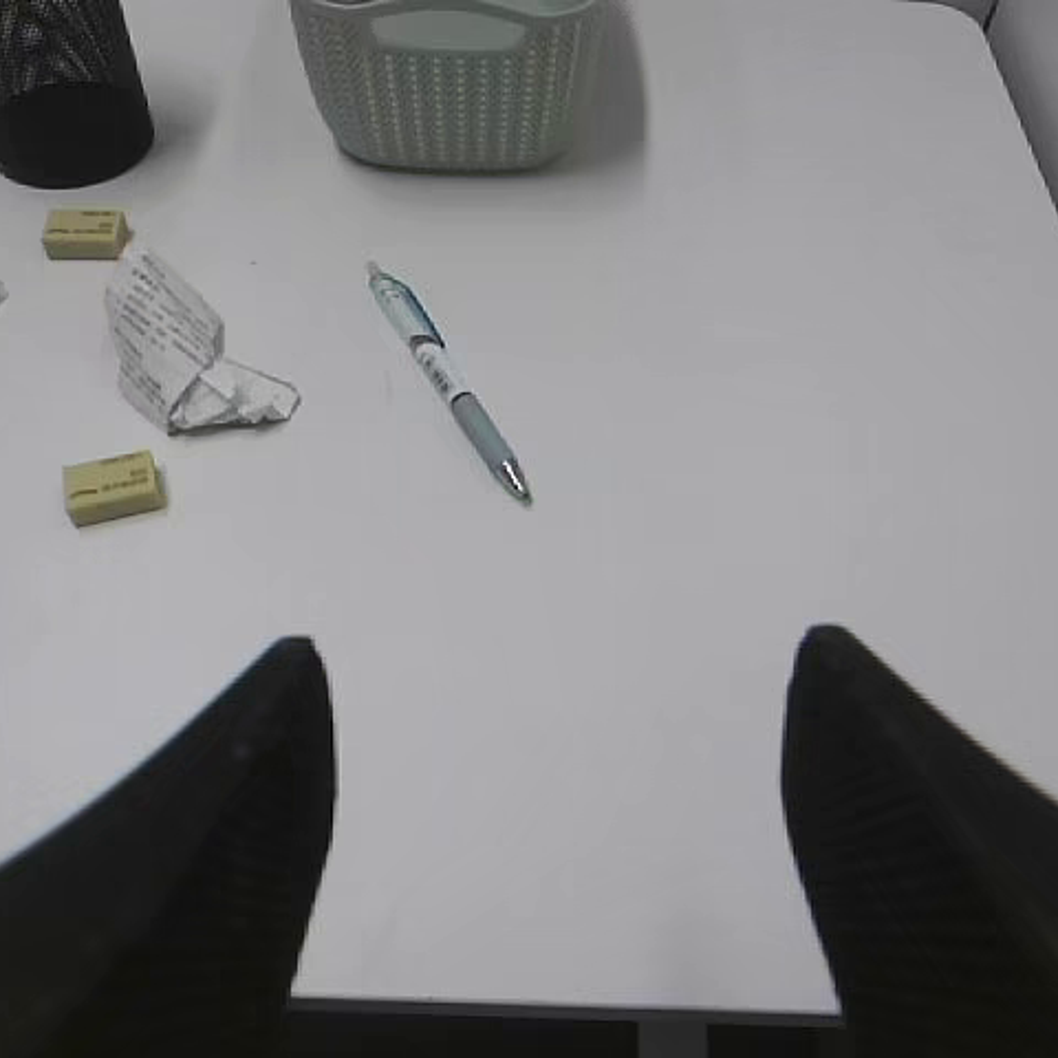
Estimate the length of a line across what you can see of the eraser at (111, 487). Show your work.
True size ≈ 2.3 cm
Opposite edges: (105, 458), (118, 516)
Size in the image = sqrt((118 - 105)^2 + (516 - 458)^2) = 59 px
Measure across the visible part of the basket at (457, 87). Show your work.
True size ≈ 13.0 cm
Opposite edges: (311, 85), (589, 85)
Size in the image = 589 - 311 = 278 px
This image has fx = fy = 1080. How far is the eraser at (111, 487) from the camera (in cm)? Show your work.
Distance from the camera = focal length * true size / size in the image = 1080 * 2.3 / 59 = 42.1 cm
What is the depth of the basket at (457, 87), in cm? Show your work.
Distance from the camera = focal length * true size / size in the image = 1080 * 13.0 / 278 = 50.5 cm
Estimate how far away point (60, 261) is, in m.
0.48
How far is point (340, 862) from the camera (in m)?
0.33
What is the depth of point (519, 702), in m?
0.37
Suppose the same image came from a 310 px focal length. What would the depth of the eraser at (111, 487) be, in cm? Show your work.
Distance from the camera = focal length * true size / size in the image = 310 * 2.3 / 59 = 12.1 cm
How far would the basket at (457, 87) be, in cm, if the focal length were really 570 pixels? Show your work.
Distance from the camera = focal length * true size / size in the image = 570 * 13.0 / 278 = 26.7 cm
